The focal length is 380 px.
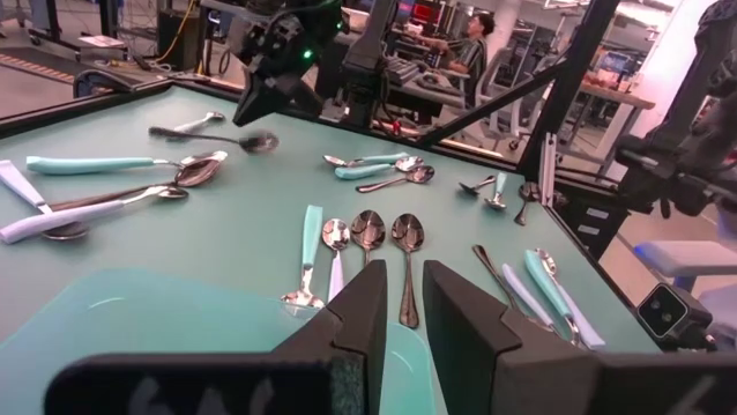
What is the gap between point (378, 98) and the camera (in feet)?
2.400

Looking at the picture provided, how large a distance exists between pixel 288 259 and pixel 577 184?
2.187ft

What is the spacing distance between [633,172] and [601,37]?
12.39 inches

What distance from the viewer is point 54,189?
362 mm

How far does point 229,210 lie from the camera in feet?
1.320

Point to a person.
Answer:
(467, 57)

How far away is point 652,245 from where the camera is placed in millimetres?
617

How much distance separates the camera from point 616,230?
78.8 centimetres

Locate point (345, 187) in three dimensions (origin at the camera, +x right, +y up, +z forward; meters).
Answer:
(-0.031, 0.027, 0.521)

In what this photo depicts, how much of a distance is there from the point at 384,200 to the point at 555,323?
25.6cm

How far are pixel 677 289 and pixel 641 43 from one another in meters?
4.192

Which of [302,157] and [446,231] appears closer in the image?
[446,231]

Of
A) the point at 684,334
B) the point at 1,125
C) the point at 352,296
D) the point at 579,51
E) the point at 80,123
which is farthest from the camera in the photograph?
the point at 579,51

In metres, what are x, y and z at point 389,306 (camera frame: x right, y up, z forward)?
(0.019, -0.088, 0.331)

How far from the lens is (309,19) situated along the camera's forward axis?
18.74 inches

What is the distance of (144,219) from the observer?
1.165ft

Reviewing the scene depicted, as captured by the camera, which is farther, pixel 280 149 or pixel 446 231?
pixel 280 149

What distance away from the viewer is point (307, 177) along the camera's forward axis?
52.1cm
